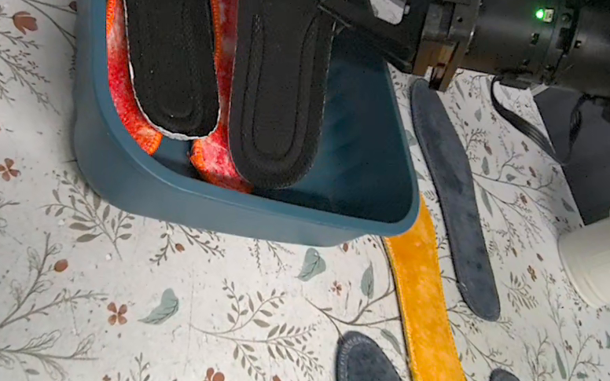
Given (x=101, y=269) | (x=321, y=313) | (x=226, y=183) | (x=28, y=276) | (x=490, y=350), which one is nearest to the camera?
(x=28, y=276)

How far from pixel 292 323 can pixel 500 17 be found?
0.219 meters

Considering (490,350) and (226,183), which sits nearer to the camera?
(226,183)

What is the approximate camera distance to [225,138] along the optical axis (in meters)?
0.357

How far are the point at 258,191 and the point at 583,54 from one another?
0.212m

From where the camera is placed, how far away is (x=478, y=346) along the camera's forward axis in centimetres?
50.0

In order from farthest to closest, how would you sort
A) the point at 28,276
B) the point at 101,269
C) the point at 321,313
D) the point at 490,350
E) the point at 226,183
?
the point at 490,350 > the point at 321,313 > the point at 226,183 > the point at 101,269 > the point at 28,276

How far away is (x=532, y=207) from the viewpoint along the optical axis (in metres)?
0.707

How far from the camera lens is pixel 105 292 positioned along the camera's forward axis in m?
0.273

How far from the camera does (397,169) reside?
40.0cm

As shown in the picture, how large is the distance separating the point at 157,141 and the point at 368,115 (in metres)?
0.180

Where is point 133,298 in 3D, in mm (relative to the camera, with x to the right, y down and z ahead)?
(-96, 55, 283)

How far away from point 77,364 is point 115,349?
21 mm

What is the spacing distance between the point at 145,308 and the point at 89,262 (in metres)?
0.039

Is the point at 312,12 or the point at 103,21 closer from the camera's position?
the point at 103,21

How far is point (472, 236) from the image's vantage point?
0.558 m

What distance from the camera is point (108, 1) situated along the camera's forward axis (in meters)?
0.325

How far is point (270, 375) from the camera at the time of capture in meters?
0.329

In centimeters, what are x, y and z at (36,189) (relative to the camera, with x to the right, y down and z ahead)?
(-14.5, 0.0, 26.7)

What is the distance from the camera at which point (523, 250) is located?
2.098 ft

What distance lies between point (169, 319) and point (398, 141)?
209 millimetres

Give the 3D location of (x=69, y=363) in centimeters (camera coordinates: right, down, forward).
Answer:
(-11.5, 7.9, 24.6)

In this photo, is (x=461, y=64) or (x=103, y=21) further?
(x=461, y=64)
